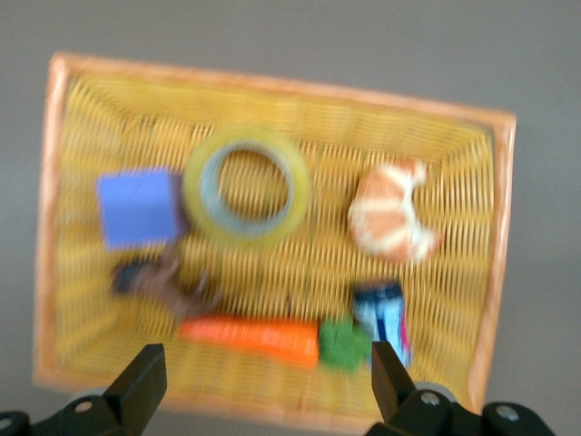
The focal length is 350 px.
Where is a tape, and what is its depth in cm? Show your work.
Pixel: (206, 209)
Edges: (182, 187), (310, 187)
Size in the image = 310 - 182 = 128 px
Physical size ≈ 11.3 cm
Depth = focal length × physical size / size in the image = 350 × 11.3 / 128 = 30.9 cm
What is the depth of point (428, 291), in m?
0.337
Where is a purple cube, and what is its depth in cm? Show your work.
Pixel: (140, 202)
Edges: (100, 213), (180, 202)
Size in the image = √((180 - 100)² + (213 - 202)²) = 81 px
Physical size ≈ 6.5 cm
Depth = focal length × physical size / size in the image = 350 × 6.5 / 81 = 28.1 cm
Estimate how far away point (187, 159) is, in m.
0.345
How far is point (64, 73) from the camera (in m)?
0.273
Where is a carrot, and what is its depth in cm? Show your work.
Pixel: (289, 341)
Edges: (179, 334), (318, 345)
Size in the image = √((318 - 179)² + (345 - 334)²) = 139 px
Physical size ≈ 13.3 cm
Depth = focal length × physical size / size in the image = 350 × 13.3 / 139 = 33.5 cm
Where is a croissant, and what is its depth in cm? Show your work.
Pixel: (384, 224)
Edges: (381, 166), (401, 262)
Size in the image = √((401 - 381)² + (262 - 166)²) = 98 px
Physical size ≈ 8.8 cm
Depth = focal length × physical size / size in the image = 350 × 8.8 / 98 = 31.4 cm
